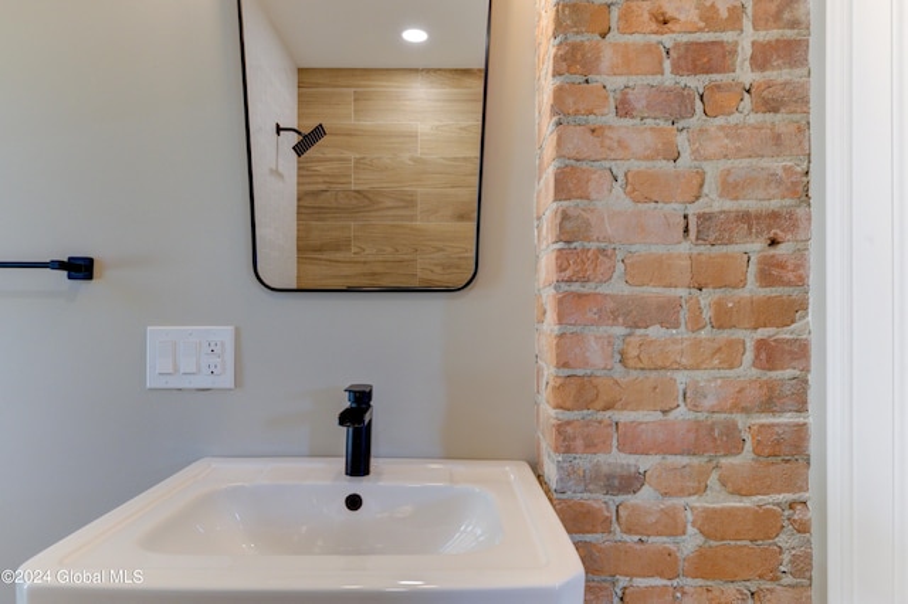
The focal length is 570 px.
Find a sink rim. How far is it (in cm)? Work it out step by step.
Location: (363, 572)
Opposite edges: (23, 567), (563, 533)
Span in pixels = √((563 - 23)² + (567 - 533)²) = 541 px
Actual span ≈ 66.2 cm
Distance from the camera = focal length · actual span / span in pixels = 570 · 66.2 / 541 = 69.7 cm
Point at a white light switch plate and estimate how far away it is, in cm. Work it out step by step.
Location: (190, 358)
Opposite edges: (148, 359), (234, 356)
Span in pixels = √((234 - 148)² + (359 - 356)²) = 86 px
Actual span ≈ 15.8 cm
Distance from the camera = focal length · actual span / span in pixels = 570 · 15.8 / 86 = 104.7 cm
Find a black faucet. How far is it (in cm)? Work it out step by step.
Location: (358, 430)
Opposite edges: (356, 475), (358, 384)
Span in pixels = √((358 - 356)² + (475 - 384)²) = 91 px
Actual span ≈ 15.1 cm
Distance from the camera = focal length · actual span / span in pixels = 570 · 15.1 / 91 = 94.6 cm
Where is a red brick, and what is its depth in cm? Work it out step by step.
Location: (613, 226)
Opposite edges: (546, 226), (683, 227)
Span in pixels = √((683 - 546)² + (227 - 226)²) = 137 px
Actual span ≈ 20.7 cm
Distance from the camera = focal length · actual span / span in pixels = 570 · 20.7 / 137 = 86.1 cm
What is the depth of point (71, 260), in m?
1.040
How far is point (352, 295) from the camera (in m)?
1.053
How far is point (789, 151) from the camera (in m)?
0.868
